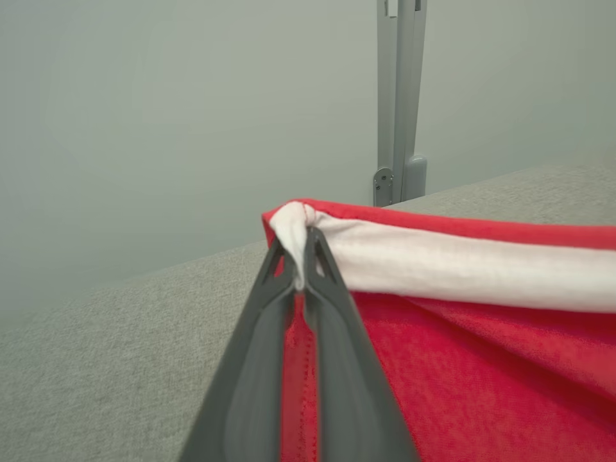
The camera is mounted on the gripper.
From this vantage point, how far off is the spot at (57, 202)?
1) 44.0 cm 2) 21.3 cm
1
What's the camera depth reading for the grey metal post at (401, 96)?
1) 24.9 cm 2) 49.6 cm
2
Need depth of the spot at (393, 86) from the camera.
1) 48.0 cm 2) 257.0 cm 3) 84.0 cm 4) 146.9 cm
1
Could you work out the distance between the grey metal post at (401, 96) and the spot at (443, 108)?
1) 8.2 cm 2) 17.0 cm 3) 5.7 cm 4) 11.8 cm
1
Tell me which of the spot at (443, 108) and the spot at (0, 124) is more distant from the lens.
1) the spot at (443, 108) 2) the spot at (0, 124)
1
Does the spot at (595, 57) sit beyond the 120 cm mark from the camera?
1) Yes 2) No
2
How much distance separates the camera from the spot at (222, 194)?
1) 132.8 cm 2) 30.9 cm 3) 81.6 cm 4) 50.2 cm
4
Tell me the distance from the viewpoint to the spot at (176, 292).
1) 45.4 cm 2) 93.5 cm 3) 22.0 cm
3
